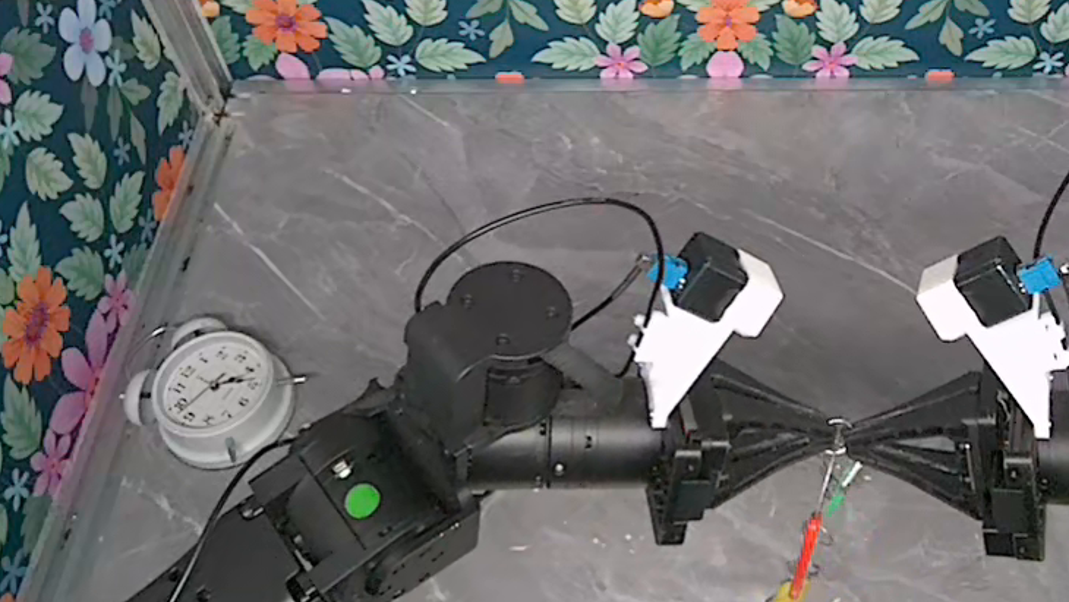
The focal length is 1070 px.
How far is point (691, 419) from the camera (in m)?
0.522
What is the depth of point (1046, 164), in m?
1.161
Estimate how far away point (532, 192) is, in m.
1.144
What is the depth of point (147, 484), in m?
0.934
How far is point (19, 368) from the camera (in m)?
0.931
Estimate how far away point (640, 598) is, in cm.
87.4
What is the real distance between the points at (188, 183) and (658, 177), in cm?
53.4
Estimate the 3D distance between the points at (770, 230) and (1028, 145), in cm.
31.3
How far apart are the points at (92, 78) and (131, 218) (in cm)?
15.7
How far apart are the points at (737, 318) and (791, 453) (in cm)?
9.9
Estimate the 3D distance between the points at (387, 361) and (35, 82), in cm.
39.7
